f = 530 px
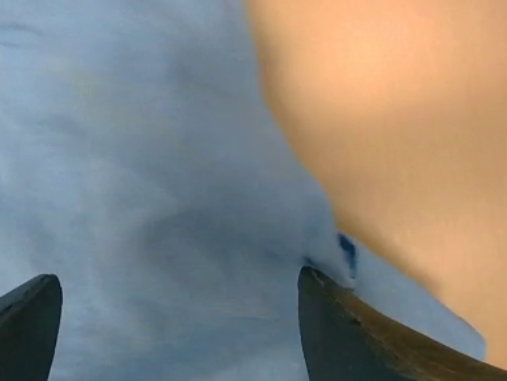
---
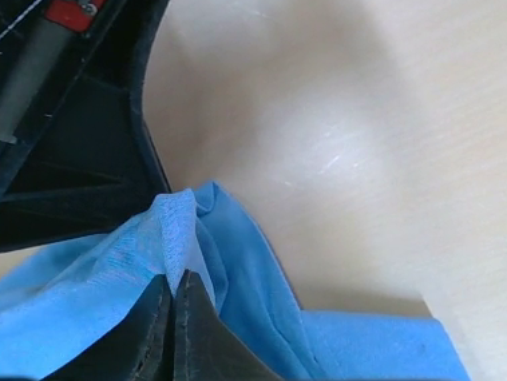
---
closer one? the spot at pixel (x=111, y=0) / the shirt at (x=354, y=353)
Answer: spot at pixel (x=111, y=0)
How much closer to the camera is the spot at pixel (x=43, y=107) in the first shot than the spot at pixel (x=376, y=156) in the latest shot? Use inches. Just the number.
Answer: 1.2
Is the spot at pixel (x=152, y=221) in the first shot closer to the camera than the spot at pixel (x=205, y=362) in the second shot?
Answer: No
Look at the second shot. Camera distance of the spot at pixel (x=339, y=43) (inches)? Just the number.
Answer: 7.7
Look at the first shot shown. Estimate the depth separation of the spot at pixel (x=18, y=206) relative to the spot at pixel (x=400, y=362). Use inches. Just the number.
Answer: 3.5
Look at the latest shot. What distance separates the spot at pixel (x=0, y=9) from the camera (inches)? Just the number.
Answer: 3.2
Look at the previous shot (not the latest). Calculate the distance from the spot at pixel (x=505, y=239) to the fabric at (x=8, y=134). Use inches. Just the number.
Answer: 6.4
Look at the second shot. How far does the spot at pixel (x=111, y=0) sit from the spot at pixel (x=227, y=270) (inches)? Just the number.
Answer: 4.7
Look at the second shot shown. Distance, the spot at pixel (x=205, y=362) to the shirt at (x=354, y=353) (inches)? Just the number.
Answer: 4.2
